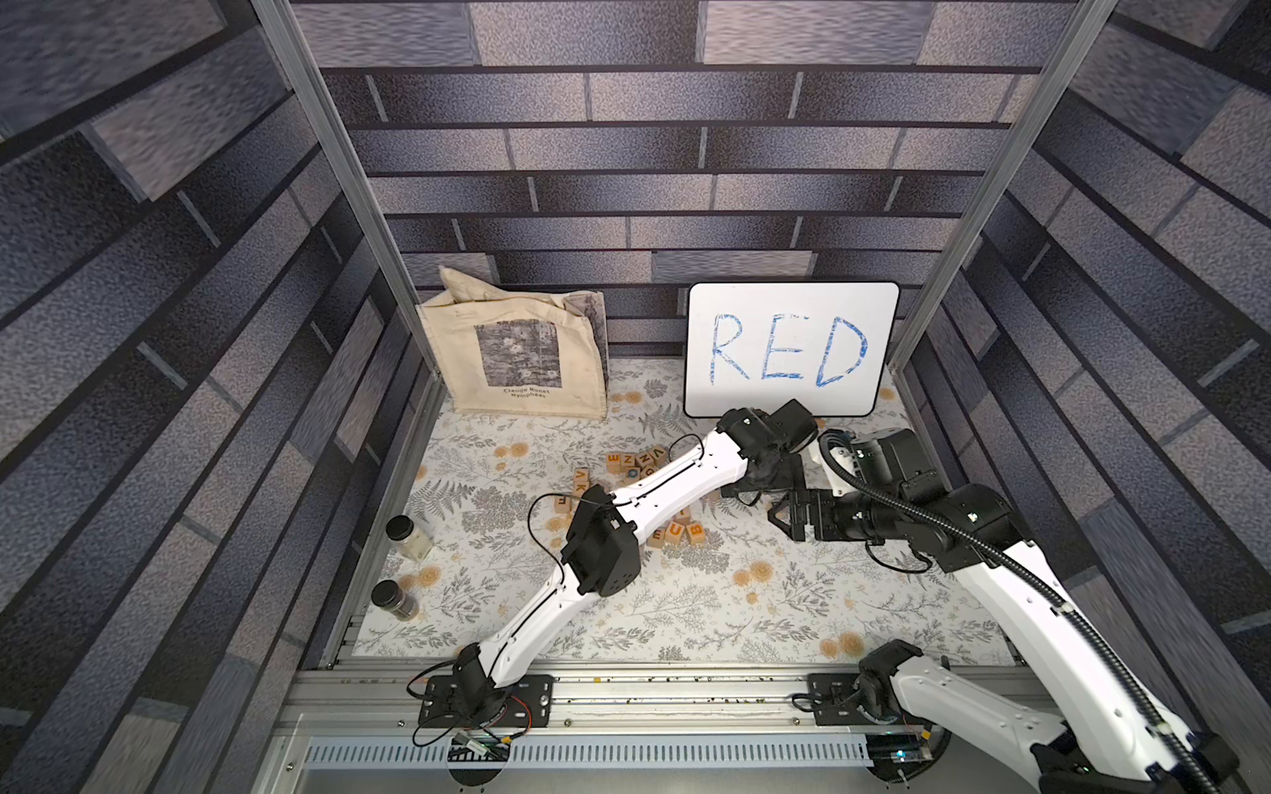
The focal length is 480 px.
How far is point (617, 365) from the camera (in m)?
1.233
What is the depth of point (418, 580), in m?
0.884
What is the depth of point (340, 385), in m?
0.881
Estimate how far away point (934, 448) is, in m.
1.125
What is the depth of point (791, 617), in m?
0.839
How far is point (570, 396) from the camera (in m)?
1.088
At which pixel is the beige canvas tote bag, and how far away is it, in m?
(494, 349), 1.008 m
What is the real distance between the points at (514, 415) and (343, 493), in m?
0.369
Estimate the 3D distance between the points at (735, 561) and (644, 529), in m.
0.408
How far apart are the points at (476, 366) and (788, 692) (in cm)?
84.1
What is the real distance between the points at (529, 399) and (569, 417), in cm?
9.9
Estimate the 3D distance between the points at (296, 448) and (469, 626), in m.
0.409
